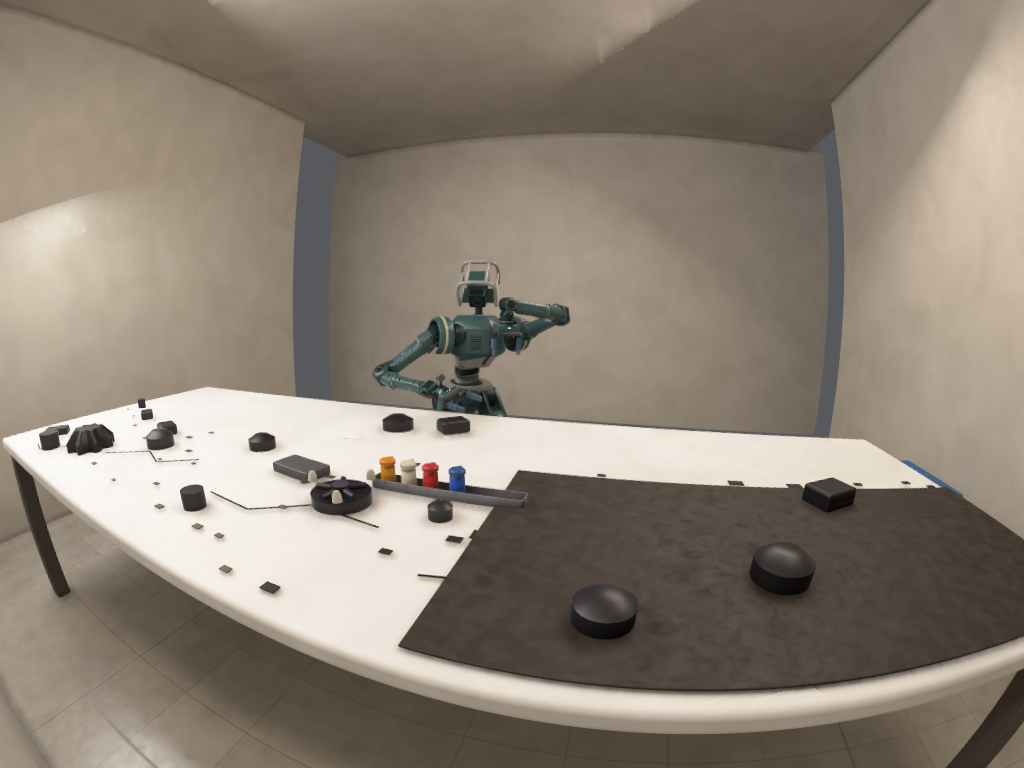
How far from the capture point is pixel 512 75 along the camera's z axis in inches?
120.11

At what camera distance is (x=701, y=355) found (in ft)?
14.351

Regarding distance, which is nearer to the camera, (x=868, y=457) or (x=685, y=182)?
(x=868, y=457)

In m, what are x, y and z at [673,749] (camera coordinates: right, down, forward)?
(0.471, 1.066, 0.916)

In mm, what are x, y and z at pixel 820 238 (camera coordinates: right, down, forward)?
(3368, -1589, 3823)

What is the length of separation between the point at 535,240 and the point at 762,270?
248.7cm

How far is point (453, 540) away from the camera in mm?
830

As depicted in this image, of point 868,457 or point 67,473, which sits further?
point 868,457

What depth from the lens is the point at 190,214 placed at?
2.627 meters

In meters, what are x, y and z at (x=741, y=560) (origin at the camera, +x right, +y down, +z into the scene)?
(0.441, 0.339, 0.724)

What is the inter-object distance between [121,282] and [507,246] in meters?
3.747

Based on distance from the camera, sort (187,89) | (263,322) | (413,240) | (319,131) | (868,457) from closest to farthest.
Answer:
1. (868,457)
2. (187,89)
3. (263,322)
4. (319,131)
5. (413,240)

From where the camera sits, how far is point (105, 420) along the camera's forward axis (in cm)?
142.6

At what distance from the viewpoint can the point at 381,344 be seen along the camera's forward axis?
5.234 m

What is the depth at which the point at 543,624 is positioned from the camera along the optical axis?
1.913ft

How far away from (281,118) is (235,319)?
2.038 m

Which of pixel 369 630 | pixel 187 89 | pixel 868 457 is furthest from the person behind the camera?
pixel 187 89

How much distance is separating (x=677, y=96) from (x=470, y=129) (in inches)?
88.07

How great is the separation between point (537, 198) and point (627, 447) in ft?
12.405

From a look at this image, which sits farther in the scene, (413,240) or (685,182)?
(413,240)

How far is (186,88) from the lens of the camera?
2.222 m

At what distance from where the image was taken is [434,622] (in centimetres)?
57.8

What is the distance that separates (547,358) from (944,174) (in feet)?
13.228
